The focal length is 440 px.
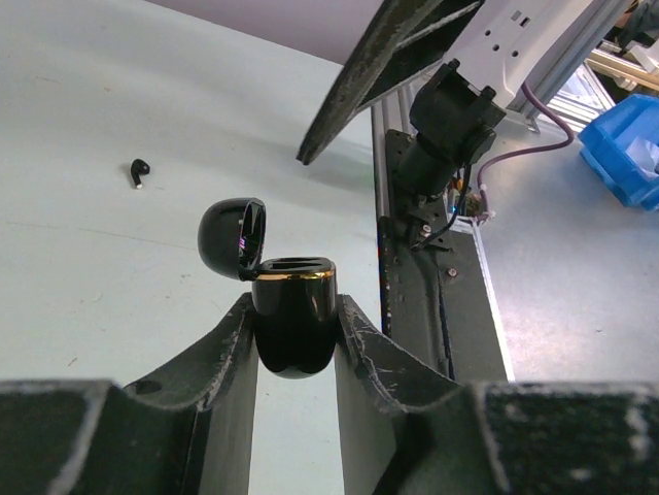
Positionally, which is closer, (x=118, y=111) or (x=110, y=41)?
(x=118, y=111)

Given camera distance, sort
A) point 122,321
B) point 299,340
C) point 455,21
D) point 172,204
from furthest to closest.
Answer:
point 172,204 → point 122,321 → point 455,21 → point 299,340

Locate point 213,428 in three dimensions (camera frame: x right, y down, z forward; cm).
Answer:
(-1.9, 2.9, 7.1)

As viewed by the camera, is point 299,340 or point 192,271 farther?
point 192,271

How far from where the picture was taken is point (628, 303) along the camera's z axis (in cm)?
56.2

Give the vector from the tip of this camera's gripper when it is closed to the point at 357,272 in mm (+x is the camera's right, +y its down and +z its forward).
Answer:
(38, 6, 299)

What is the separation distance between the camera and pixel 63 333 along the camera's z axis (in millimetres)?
312

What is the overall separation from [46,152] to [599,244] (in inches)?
26.76

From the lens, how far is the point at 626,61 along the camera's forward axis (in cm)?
120.3

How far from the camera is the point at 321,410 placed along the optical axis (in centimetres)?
34.5

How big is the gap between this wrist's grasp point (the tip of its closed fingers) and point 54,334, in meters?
0.25

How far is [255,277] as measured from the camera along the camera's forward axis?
0.361 ft

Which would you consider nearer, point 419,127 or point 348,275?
point 348,275

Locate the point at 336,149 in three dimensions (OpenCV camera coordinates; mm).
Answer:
(7, -125, 564)

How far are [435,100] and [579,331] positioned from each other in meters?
0.30

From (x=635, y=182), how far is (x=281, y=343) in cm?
75.6

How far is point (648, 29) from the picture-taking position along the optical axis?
1243mm

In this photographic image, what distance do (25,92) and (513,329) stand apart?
568mm

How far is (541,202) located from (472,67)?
0.919 ft

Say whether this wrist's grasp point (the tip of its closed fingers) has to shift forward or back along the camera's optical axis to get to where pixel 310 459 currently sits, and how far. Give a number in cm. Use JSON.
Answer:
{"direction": "forward", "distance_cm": 17.1}

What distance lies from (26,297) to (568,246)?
608 millimetres

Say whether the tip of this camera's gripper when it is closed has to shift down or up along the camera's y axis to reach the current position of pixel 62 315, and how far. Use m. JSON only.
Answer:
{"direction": "down", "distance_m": 0.032}

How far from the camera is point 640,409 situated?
33mm

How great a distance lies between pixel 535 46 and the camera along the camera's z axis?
412mm

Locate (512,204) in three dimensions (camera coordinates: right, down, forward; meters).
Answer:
(0.246, -0.058, 0.613)

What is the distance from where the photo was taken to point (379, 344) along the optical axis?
99 mm

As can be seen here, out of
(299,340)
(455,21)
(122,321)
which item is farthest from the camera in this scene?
(122,321)
